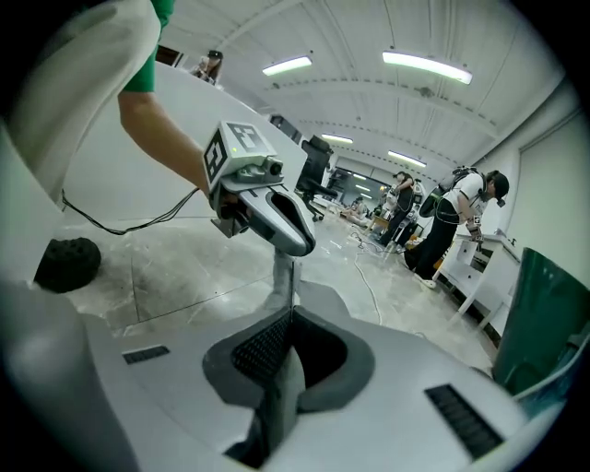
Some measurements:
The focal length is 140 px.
The point at (340, 135) sits 4.235 m from the camera.
From where the picture was taken, the point at (214, 314) is about 0.238 m away.
The nearer to the camera, of the point at (360, 267) and the point at (256, 142), is the point at (256, 142).
Between the point at (167, 204) and the point at (300, 116), the one that comes first in depth is the point at (167, 204).
From the lens, the point at (215, 176) is about 0.146 m away.
Between the point at (167, 204) and the point at (340, 135), the distance is 5.665 m.
The point at (214, 314) lies at a distance from the point at (300, 116) of about 5.790 m.
